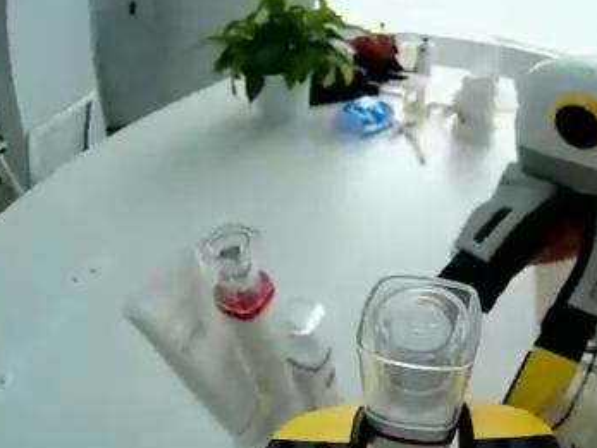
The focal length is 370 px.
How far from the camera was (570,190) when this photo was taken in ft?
0.463

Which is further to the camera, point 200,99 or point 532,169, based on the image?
point 200,99

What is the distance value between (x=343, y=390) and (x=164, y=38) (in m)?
2.937

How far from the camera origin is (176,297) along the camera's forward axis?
18.6 centimetres

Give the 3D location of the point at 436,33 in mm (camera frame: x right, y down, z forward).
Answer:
(736, -1146, 1835)

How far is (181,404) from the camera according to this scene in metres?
0.308

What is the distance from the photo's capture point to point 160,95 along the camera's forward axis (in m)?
2.783

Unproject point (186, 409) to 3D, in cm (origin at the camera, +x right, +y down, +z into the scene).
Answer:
(-11.6, 16.7, 30.3)

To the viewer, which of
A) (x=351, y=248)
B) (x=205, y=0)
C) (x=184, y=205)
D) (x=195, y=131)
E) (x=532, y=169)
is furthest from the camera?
(x=205, y=0)

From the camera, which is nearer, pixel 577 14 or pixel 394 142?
pixel 394 142

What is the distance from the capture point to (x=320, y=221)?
1.726 feet

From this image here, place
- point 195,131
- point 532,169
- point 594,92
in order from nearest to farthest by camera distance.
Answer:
point 594,92, point 532,169, point 195,131

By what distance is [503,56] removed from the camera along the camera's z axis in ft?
5.375

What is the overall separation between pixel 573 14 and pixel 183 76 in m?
2.686

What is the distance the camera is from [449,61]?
72.14 inches

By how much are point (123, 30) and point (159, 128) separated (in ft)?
7.755

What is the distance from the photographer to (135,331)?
390 mm

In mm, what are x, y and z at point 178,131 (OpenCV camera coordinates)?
(-345, -252, 955)

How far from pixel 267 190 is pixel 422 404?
1.808 feet

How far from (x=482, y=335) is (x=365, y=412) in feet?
0.944

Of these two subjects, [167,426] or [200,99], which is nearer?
[167,426]

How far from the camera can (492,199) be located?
16.5cm

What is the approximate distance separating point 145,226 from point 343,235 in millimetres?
331
